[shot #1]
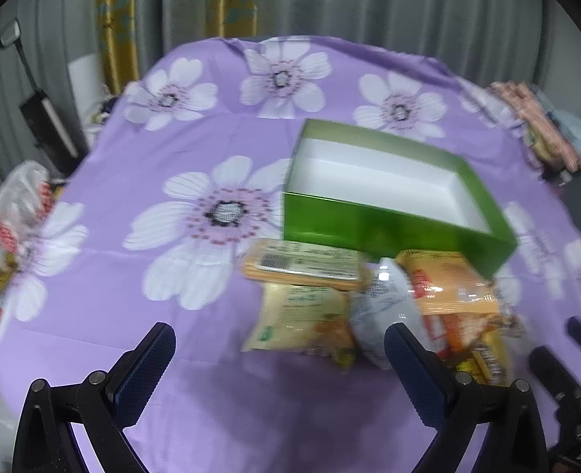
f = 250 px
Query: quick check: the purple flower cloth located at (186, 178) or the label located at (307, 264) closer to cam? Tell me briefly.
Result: It looks like the label is nearer.
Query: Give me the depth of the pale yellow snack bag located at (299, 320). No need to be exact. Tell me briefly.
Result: Close to 162 millimeters.
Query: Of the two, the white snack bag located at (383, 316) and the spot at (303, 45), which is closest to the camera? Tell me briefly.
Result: Should be the white snack bag located at (383, 316).
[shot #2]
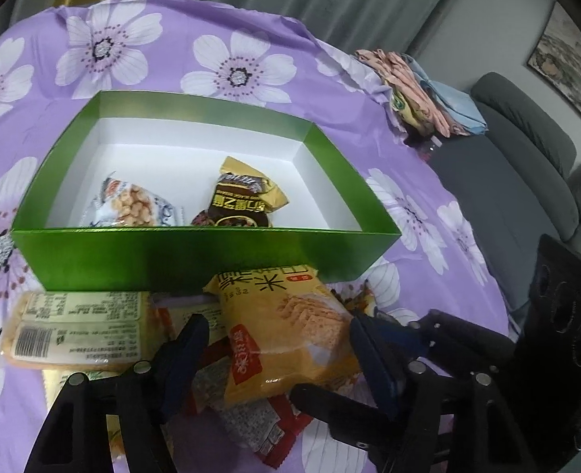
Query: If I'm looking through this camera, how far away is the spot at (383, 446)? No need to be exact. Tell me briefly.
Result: Maybe 61 millimeters.
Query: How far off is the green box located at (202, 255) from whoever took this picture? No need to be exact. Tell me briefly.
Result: I'd estimate 128 millimeters.
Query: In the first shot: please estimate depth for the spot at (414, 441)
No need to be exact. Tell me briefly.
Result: Roughly 122 millimeters from the viewpoint.
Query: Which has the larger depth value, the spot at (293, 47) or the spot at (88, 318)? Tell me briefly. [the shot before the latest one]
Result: The spot at (293, 47) is further away.
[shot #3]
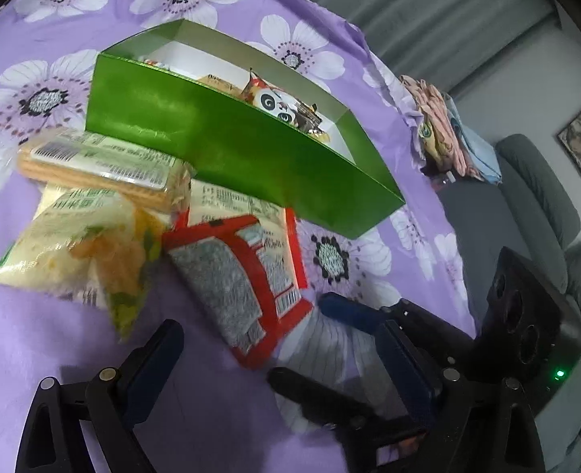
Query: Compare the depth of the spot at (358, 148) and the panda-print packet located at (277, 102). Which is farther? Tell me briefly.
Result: the spot at (358, 148)
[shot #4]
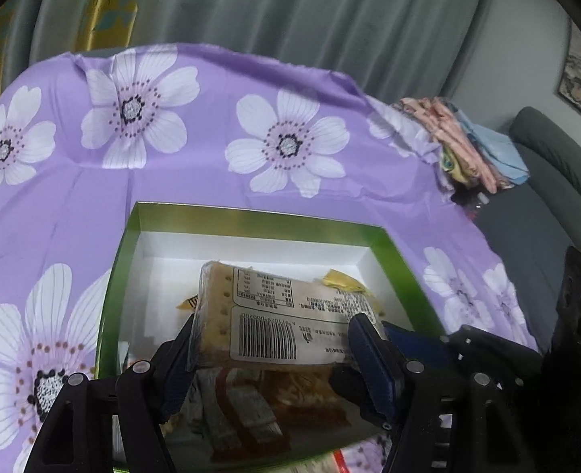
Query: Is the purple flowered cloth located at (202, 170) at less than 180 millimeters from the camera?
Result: No.
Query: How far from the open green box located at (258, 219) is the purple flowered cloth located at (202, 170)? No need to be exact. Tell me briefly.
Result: Roughly 222 millimeters in a straight line.
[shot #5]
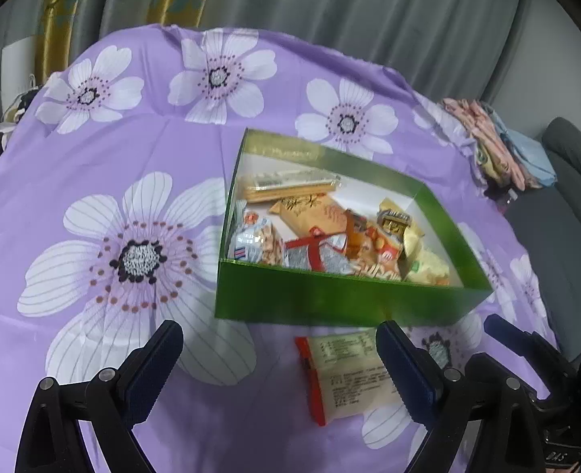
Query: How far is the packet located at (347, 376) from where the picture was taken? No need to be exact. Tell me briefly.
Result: It's 155 millimeters away.
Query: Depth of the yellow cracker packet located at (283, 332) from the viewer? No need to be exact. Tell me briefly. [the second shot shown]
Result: It's roughly 107 millimeters from the lens.
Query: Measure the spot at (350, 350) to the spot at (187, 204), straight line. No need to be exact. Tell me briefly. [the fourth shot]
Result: Close to 169 millimeters.
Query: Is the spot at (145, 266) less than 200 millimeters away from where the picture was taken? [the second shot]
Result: Yes.
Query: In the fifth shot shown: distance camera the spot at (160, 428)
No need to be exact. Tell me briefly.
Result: Looks like 102 millimeters.
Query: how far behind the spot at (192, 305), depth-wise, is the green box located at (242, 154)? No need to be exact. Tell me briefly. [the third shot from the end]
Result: 38 millimeters farther.
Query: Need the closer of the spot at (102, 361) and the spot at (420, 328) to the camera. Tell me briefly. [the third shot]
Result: Looks like the spot at (102, 361).
